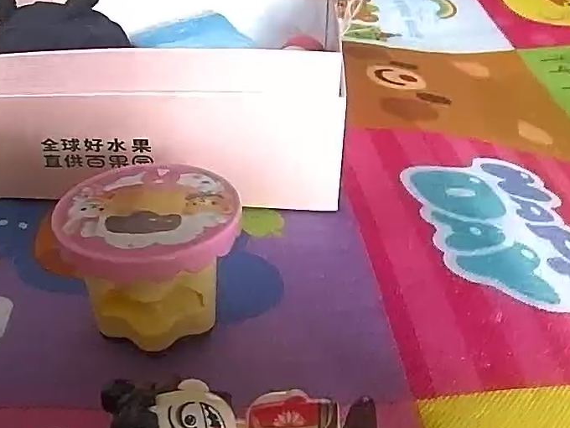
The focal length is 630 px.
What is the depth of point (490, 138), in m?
0.343
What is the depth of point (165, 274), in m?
0.160
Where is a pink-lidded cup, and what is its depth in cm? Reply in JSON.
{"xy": [146, 236], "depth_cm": 16.4}
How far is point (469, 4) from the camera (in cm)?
54.4
